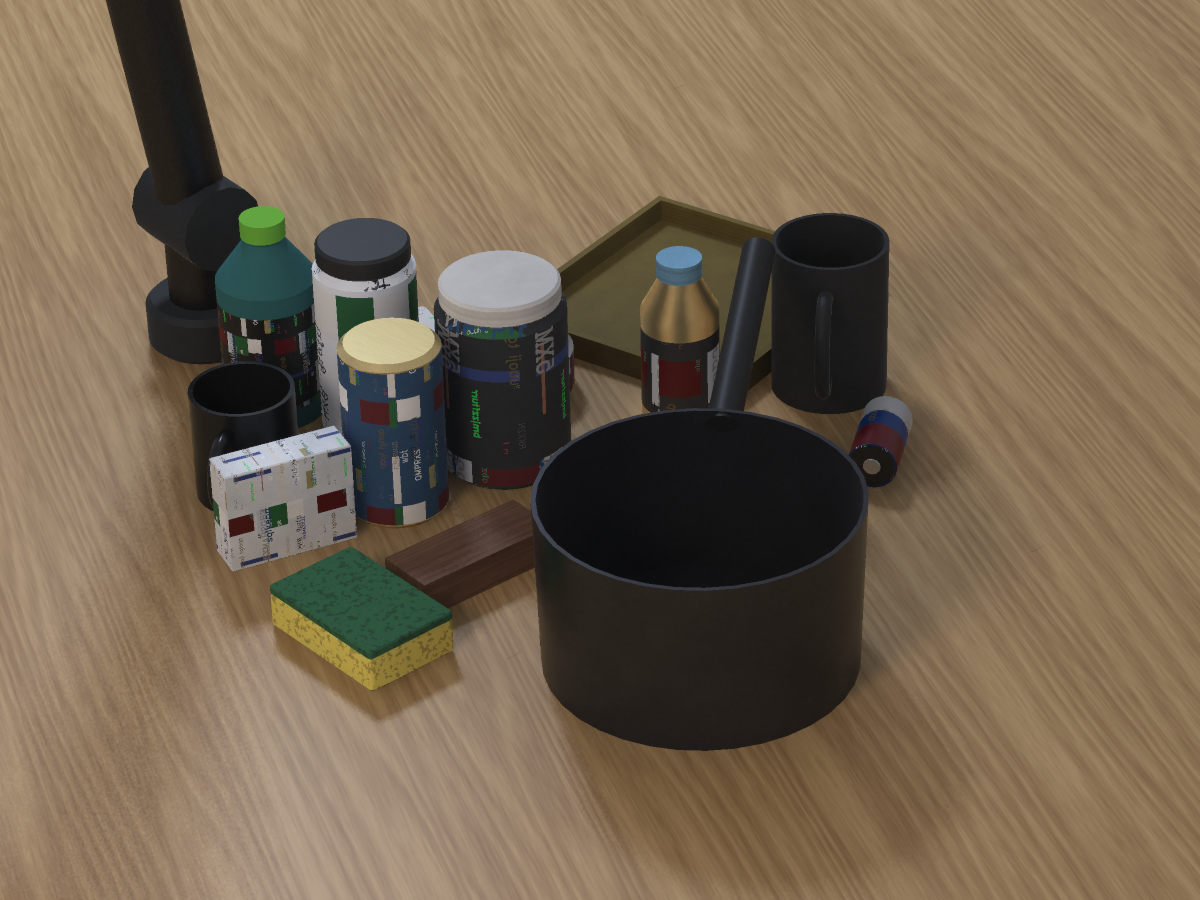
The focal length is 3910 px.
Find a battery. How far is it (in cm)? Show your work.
Location: (881, 439)
Edges: (856, 433), (903, 449)
Span in pixels = √((903 - 856)² + (449 - 433)²) = 50 px
True span ≈ 3.2 cm
Distance = focal length × true span / span in pixels = 3910 × 3.2 / 50 = 250.2 cm
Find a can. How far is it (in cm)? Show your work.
Location: (394, 420)
Edges: (387, 318), (398, 527)
Span in pixels = √((398 - 387)² + (527 - 318)²) = 209 px
True span ≈ 13.4 cm
Distance = focal length × true span / span in pixels = 3910 × 13.4 / 209 = 250.7 cm
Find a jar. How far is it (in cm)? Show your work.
Location: (503, 367)
Edges: (498, 250), (506, 489)
Span in pixels = √((506 - 498)² + (489 - 250)²) = 239 px
True span ≈ 15.4 cm
Distance = focal length × true span / span in pixels = 3910 × 15.4 / 239 = 251.9 cm
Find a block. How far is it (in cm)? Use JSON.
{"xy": [469, 555], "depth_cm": 242.4}
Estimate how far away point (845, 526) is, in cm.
236.3
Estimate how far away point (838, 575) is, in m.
2.267
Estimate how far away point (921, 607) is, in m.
2.409
